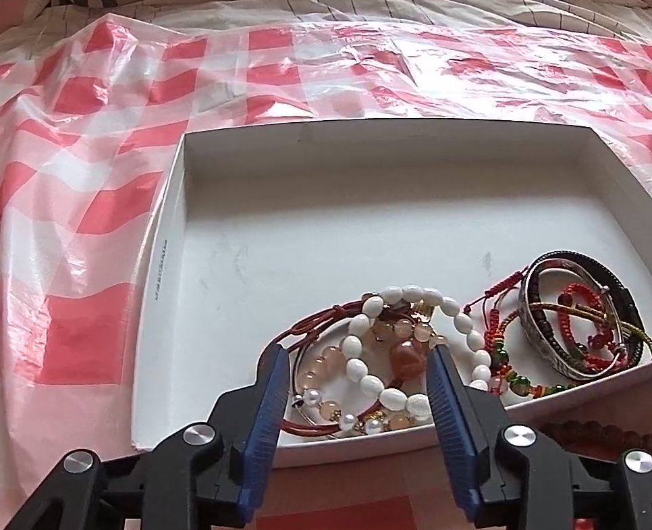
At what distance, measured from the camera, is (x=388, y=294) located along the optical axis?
0.178 metres

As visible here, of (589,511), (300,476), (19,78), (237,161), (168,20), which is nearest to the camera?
(589,511)

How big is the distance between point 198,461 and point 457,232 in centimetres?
19.6

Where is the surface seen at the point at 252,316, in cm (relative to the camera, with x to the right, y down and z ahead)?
(-3.5, 2.5, 19.4)

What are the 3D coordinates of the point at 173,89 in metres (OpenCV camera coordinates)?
(-0.168, -0.188, 0.401)

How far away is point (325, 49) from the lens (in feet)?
1.493

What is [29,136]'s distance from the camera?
10.95 inches

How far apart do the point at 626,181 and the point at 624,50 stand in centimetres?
51.0

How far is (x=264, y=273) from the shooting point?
0.211 m

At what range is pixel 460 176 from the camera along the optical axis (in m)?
0.261

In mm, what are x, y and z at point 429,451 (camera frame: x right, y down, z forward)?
(40, 74, 149)

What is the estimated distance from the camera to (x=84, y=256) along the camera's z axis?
213 mm

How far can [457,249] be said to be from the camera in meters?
0.223

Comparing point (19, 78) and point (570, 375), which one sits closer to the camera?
point (570, 375)

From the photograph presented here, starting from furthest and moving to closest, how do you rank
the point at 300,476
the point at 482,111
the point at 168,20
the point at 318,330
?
1. the point at 168,20
2. the point at 482,111
3. the point at 318,330
4. the point at 300,476

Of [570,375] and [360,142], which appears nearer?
[570,375]

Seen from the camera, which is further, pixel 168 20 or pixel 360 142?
pixel 168 20

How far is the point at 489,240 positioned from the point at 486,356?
8.3 cm

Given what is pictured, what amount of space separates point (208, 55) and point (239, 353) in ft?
1.376

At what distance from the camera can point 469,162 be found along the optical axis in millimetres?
268

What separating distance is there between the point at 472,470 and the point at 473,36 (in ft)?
1.957

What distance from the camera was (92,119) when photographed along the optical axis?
36.8cm

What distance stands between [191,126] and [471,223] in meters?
0.255
